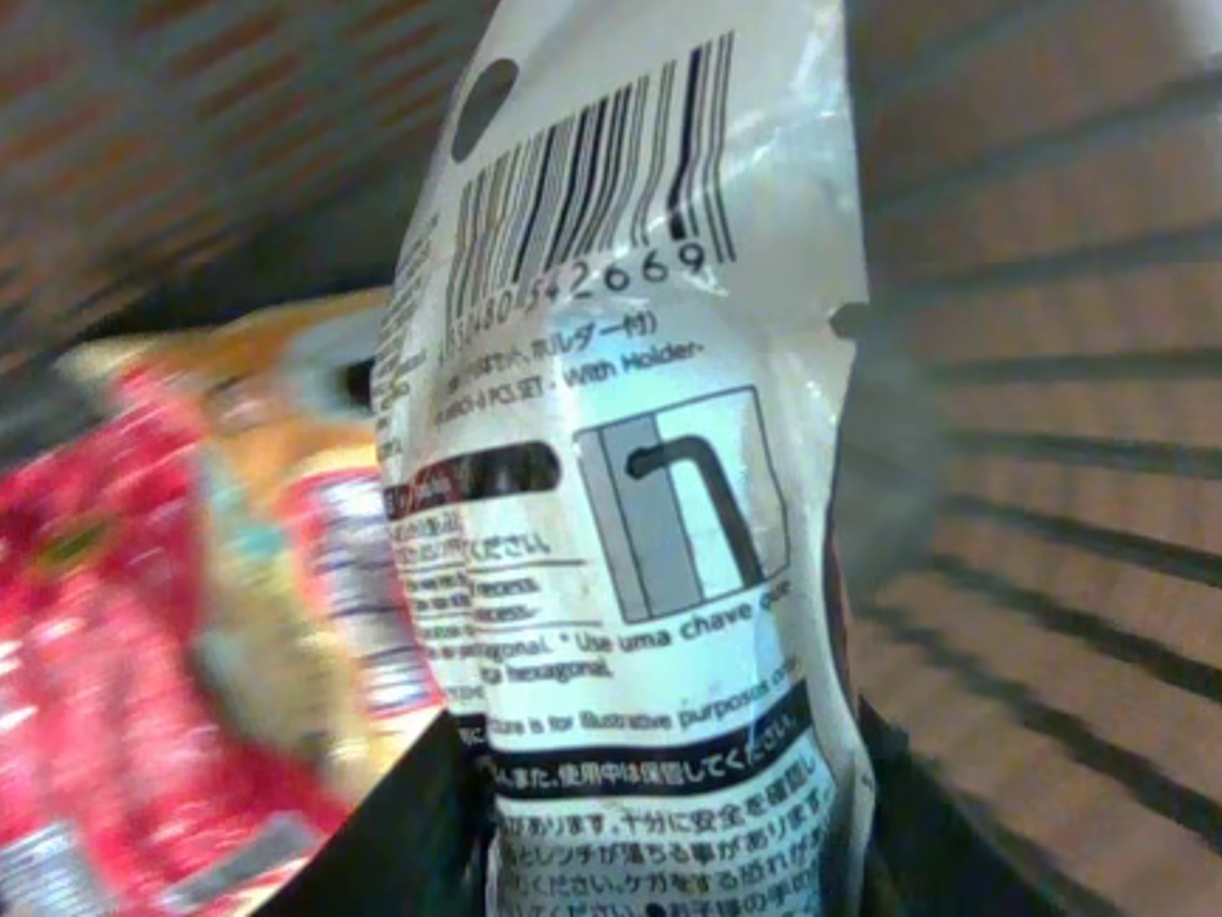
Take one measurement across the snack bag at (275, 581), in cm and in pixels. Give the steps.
True size ~ 13.7 cm
Endpoints: (226, 327), (310, 759)
Size in pixels = sqrt((310 - 226)**2 + (759 - 327)**2) = 440 px
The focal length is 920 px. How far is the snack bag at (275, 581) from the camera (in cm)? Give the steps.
Depth = focal length * true size / size in pixels = 920 * 13.7 / 440 = 28.6 cm
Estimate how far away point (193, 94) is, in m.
0.184
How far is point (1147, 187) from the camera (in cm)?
23.3
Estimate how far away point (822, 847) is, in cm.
6.7
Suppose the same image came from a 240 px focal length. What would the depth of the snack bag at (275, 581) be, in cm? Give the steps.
Depth = focal length * true size / size in pixels = 240 * 13.7 / 440 = 7.5 cm
